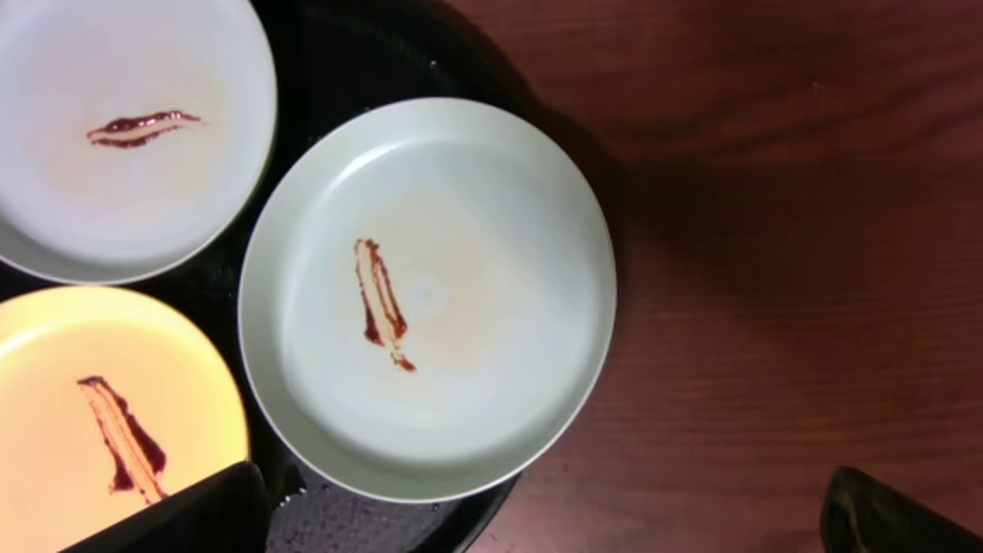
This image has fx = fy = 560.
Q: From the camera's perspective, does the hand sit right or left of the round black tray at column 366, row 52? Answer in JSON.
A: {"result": "right"}
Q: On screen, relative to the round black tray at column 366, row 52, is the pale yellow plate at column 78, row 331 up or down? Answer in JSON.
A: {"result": "down"}
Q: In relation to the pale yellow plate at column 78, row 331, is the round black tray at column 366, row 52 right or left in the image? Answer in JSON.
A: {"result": "right"}
